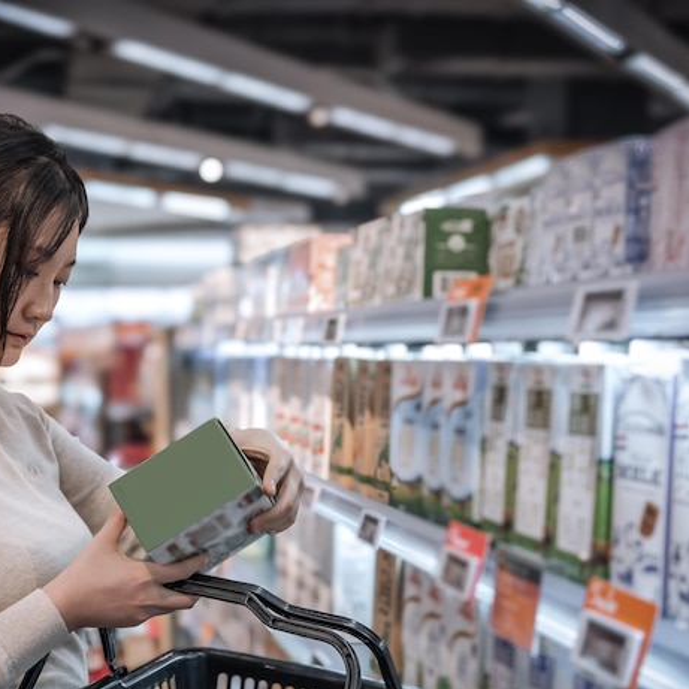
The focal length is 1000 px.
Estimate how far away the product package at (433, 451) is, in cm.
196.1
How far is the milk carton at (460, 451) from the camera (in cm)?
184.8
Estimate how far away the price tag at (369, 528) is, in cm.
209.0
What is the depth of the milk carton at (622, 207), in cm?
137.3
